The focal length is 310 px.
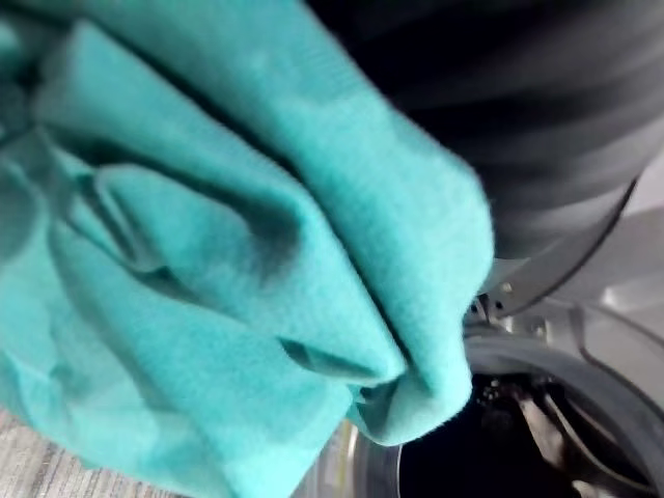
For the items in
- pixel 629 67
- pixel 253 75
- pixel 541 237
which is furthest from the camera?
pixel 541 237

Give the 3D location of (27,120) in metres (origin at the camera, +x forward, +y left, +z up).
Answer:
(0.060, 0.061, 0.027)

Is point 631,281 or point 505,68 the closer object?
point 505,68

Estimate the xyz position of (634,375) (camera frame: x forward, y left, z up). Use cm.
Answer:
(25.8, -24.3, -9.6)

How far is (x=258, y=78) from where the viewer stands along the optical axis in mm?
47

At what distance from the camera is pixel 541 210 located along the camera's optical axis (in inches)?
4.12

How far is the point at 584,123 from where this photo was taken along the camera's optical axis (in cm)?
8.6

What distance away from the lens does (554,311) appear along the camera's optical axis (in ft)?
1.03

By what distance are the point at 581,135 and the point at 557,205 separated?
0.79 inches

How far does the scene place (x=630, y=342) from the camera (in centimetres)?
26.5

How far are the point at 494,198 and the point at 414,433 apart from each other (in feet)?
0.27

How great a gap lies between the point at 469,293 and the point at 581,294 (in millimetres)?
304

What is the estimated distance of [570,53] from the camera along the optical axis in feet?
0.24

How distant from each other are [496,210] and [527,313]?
27.4cm

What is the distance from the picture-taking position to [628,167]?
9.8cm

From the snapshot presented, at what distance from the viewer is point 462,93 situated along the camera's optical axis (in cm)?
8.8

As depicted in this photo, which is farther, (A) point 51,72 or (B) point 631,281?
(B) point 631,281

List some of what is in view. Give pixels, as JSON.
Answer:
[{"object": "teal cloth", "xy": [209, 259]}]
